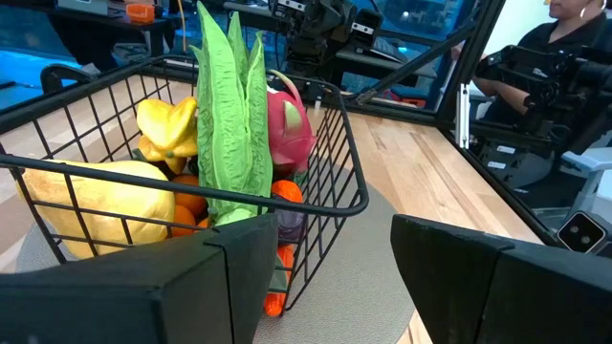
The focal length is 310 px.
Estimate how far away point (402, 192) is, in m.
0.433
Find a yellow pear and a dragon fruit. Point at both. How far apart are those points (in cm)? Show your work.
Yellow pear: at (105, 196), depth: about 22.2 cm
Dragon fruit: at (290, 130), depth: about 35.6 cm
Gap across the image: about 14.2 cm
Depth gap = 35.6 - 22.2 = 13.4 cm
Distance = sqrt(gap across the image^2 + depth gap^2) = sqrt(14.2^2 + 13.4^2) = 19.5 cm
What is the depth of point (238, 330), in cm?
7.3
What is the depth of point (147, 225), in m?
0.219
